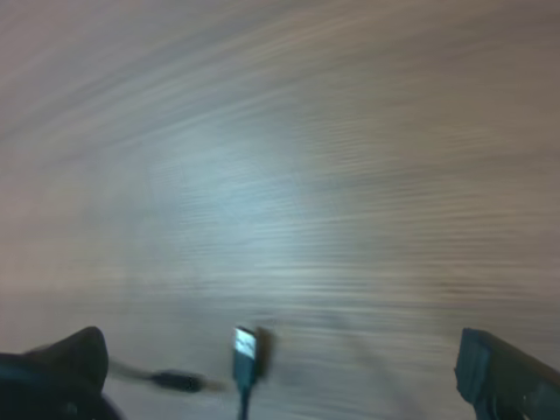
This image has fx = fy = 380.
Operator: Say the depth of pixel (x=401, y=139).
Robot: 170 mm
Operator: Pixel (x=197, y=69) further away than pixel (x=285, y=390)? Answer yes or no.
Robot: Yes
Operator: camera distance: pixel (x=510, y=393) less than pixel (x=50, y=261)? Answer yes or no.
Robot: Yes
Operator: how much behind pixel (x=384, y=36) is pixel (x=76, y=126)
Robot: 116 mm
Operator: Can you measure pixel (x=197, y=69) to pixel (x=50, y=261)?
Robot: 194 mm
